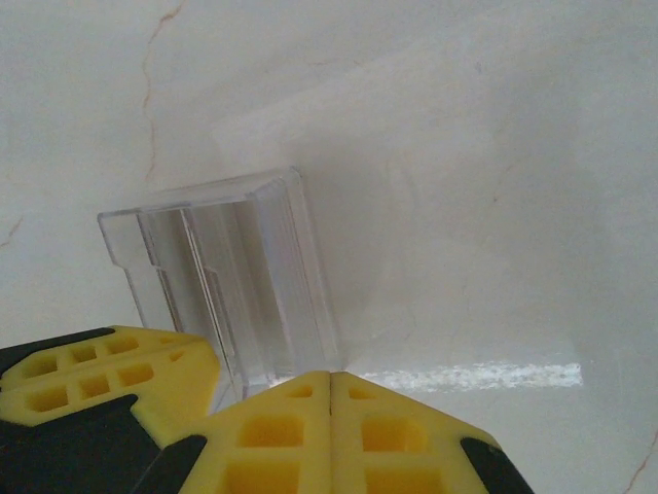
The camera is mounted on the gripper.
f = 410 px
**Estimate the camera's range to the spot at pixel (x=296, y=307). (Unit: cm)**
18.9

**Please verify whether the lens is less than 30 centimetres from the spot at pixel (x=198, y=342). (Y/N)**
Y.

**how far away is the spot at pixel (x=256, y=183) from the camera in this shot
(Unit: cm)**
18.6

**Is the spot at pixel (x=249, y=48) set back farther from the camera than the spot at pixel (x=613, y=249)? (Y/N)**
Y.

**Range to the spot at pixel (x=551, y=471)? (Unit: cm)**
17.2

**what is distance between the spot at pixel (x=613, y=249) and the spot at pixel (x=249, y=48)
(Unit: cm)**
16.0

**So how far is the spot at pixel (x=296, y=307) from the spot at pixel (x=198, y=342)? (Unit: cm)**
5.3

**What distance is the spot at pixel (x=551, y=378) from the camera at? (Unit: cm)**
16.0

